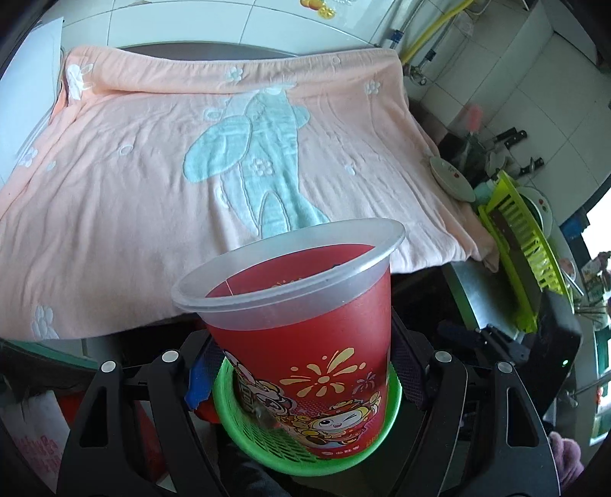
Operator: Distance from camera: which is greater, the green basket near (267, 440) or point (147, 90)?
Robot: point (147, 90)
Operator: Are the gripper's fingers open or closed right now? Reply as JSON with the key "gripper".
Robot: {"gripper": "open"}
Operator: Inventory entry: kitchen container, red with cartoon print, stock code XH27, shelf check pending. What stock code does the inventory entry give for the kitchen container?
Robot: The stock code is XH27.
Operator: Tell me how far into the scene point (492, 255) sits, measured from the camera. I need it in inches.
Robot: 18.2
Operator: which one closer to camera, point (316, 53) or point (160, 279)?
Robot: point (160, 279)
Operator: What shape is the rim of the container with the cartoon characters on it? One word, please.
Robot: Round
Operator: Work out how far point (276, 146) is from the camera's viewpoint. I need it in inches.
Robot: 14.7
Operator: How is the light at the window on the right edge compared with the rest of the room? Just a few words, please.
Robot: Much brighter, nearly washed out
